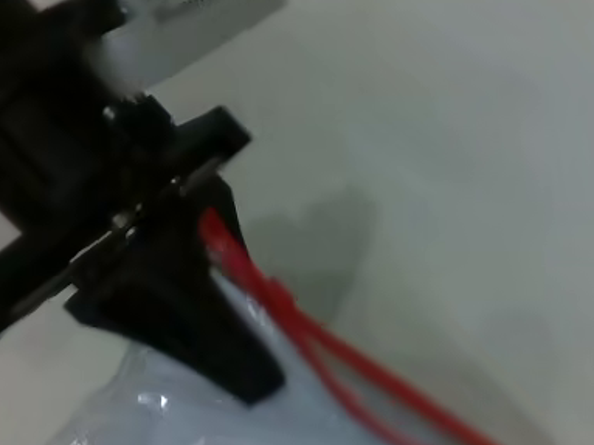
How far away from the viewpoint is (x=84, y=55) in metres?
0.275

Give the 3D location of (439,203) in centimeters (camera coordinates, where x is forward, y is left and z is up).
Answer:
(40.8, -6.2, 0.8)

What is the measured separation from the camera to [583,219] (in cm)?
38.1

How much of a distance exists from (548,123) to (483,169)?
0.036 m

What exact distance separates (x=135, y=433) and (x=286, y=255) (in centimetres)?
10.0

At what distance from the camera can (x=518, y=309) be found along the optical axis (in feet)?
1.199

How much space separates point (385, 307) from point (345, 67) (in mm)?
151

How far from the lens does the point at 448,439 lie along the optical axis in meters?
0.340

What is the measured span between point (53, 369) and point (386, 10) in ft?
0.814

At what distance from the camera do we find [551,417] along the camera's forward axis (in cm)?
33.4

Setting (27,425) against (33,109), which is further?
(27,425)

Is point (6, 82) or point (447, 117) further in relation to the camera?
point (447, 117)

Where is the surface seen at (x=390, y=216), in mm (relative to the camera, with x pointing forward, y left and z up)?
(412, -41, 3)

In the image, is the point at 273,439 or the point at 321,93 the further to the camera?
the point at 321,93

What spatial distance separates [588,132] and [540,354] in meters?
0.109

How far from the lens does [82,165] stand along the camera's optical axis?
0.910 ft

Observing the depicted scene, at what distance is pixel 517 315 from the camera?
36.4 cm

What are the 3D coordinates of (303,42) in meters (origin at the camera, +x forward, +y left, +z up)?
(0.502, -0.003, 0.094)

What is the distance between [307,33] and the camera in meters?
0.506

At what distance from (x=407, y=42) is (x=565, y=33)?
78 millimetres

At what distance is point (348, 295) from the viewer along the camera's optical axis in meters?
0.394
